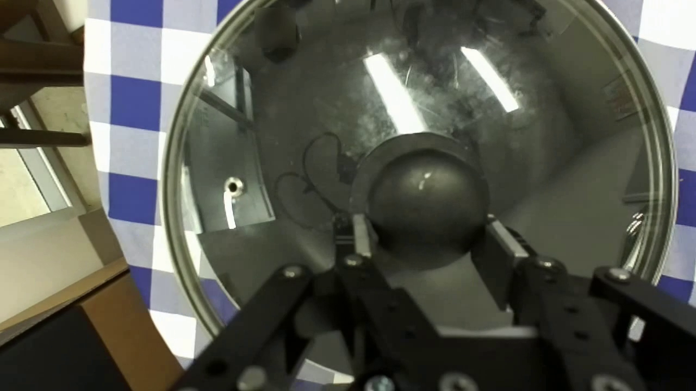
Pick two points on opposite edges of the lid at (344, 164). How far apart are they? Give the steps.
True span ≈ 25.6 cm
Endpoints: (164, 167), (672, 160)
Span in the image = √((672 - 164)² + (167 - 160)²) = 508 px
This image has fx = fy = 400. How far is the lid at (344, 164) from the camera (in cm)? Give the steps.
Distance from the camera = focal length × true span / span in the image = 400 × 25.6 / 508 = 20.2 cm
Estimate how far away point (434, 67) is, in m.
0.202
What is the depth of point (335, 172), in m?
0.209
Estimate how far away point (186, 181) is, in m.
0.212
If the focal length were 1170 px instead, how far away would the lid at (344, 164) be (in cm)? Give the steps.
Distance from the camera = focal length × true span / span in the image = 1170 × 25.6 / 508 = 59.0 cm
